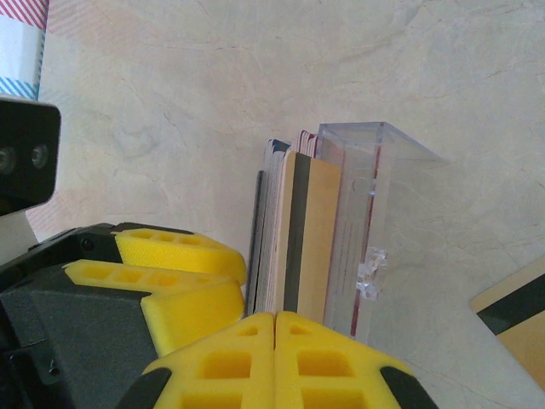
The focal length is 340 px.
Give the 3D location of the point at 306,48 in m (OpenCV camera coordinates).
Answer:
(0.026, -0.108, 0.229)

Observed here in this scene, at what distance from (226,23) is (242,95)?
6.5cm

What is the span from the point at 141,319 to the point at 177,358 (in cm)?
4.4

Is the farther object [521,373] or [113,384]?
[521,373]

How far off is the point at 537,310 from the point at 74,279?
0.198 metres

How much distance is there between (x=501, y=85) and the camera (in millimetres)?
164

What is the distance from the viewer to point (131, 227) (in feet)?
0.568

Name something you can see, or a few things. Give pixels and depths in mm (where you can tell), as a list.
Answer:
- striped gold card (511, 329): 161 mm
- clear rack (366, 213)

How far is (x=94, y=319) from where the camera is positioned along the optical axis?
0.344ft

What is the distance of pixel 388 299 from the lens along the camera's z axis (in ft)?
0.645

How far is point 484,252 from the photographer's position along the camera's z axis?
168 mm

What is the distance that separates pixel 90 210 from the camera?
0.412 meters

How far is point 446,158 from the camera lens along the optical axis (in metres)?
0.178

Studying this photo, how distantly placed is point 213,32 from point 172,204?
0.513 ft

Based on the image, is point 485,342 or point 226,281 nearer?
point 226,281

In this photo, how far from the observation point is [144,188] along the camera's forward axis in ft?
1.126

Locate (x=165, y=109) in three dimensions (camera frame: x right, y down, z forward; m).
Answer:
(-0.099, -0.093, 0.322)

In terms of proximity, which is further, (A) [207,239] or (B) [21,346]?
(A) [207,239]
